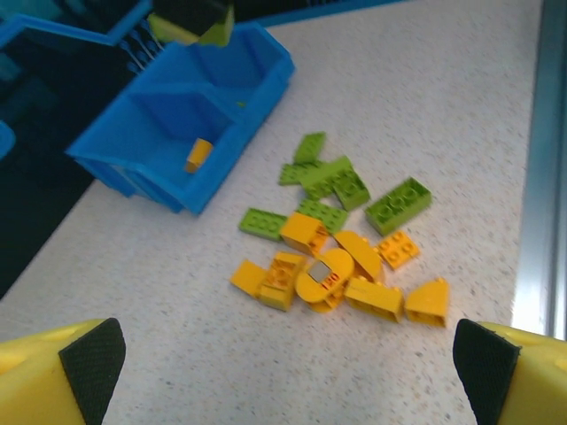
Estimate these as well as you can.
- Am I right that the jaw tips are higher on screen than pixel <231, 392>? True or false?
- True.
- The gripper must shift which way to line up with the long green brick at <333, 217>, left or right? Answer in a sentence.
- Measured against the claw, the long green brick at <333, 217> lies right.
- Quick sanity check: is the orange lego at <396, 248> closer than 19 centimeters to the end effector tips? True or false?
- False
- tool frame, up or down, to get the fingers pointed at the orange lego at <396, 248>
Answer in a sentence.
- For pointing at the orange lego at <396, 248>, the required vertical shift in the end effector's frame is down.
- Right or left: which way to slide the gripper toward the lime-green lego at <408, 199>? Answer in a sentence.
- The side of the gripper that the lime-green lego at <408, 199> is on is the right.
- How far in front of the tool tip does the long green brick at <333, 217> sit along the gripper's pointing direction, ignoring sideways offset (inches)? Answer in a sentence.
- Along the tool axis, the long green brick at <333, 217> sits beyond the tool tip by 11 inches.
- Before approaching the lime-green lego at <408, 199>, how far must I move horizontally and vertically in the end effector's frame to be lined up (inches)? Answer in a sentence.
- The sideways and vertical offset from the gripper's axis to the lime-green lego at <408, 199> is 5 inches to the right and 3 inches down.
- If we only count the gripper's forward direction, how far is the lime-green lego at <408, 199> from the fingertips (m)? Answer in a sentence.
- The approach-axis offset between the TCP and the lime-green lego at <408, 199> is 0.26 meters.
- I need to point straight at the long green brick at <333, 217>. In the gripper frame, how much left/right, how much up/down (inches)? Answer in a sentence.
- To center the long green brick at <333, 217> on the tool axis, the gripper moves 2 inches to the right and 4 inches down.
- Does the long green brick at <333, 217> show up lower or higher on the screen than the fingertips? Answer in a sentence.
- The long green brick at <333, 217> is higher in the image.
